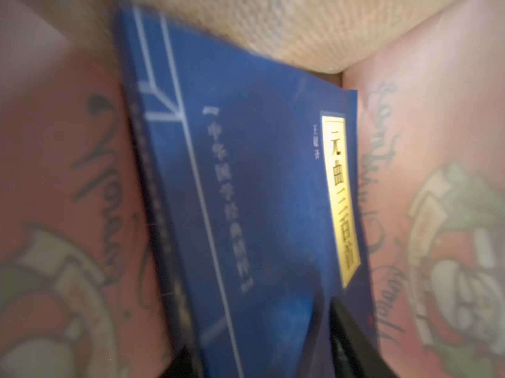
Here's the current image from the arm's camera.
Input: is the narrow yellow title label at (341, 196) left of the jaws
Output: Nope
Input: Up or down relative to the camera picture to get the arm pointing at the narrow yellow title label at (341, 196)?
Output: Up
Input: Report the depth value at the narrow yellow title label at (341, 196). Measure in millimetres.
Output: Around 115 mm
